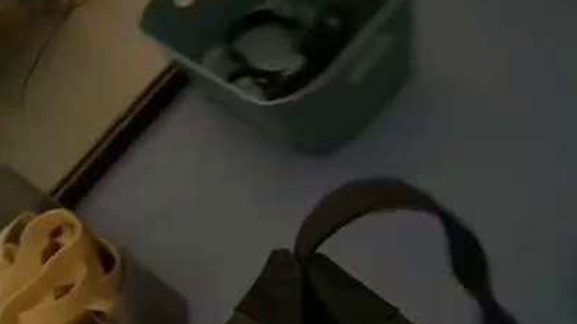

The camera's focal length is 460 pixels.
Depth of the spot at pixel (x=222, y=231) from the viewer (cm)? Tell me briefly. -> Around 33.6 cm.
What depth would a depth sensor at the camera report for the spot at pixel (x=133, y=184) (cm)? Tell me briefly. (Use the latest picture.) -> That's 39.5 cm.
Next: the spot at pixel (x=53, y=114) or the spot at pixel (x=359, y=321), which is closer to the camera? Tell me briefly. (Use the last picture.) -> the spot at pixel (x=359, y=321)
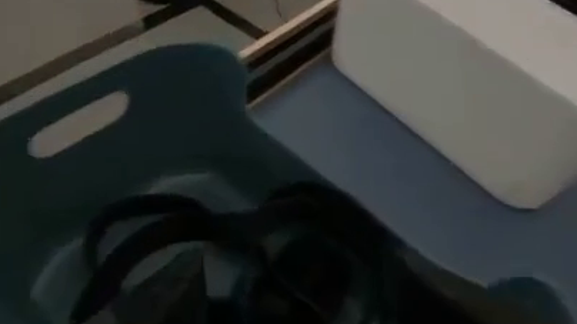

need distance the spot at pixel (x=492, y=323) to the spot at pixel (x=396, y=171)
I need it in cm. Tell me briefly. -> I get 22.4 cm.
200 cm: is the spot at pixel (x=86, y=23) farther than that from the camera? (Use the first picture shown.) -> yep
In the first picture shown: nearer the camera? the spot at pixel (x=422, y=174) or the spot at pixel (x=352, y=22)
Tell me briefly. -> Pretty sure it's the spot at pixel (x=422, y=174).
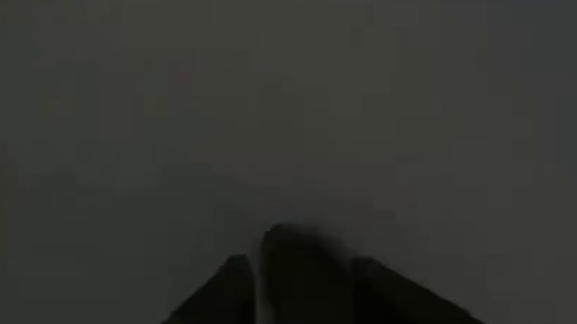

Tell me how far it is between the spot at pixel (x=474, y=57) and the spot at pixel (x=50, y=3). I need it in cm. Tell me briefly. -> Somewhere around 11.2 cm.
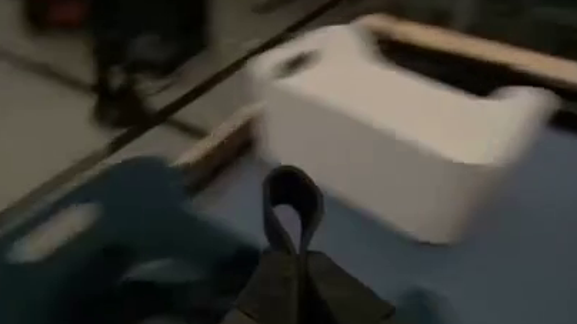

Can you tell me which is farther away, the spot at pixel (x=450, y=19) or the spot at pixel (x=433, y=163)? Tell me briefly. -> The spot at pixel (x=450, y=19), it's more distant.
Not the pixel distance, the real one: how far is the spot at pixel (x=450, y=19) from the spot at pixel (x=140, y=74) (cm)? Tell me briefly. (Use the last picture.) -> They're about 190.0 cm apart.
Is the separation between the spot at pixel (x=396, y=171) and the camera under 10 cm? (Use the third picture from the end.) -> nope
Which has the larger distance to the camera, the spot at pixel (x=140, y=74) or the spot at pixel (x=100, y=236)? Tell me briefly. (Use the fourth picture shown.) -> The spot at pixel (x=140, y=74), I'd say.
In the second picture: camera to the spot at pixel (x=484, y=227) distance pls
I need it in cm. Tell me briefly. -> I'd estimate 27.5 cm.
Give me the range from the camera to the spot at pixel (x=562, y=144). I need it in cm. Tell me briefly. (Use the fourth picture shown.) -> I'd say 45.9 cm.
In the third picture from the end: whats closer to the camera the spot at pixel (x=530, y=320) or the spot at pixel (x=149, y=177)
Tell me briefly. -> the spot at pixel (x=530, y=320)
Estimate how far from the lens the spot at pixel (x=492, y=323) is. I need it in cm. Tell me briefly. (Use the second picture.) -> It's about 7.1 cm away.
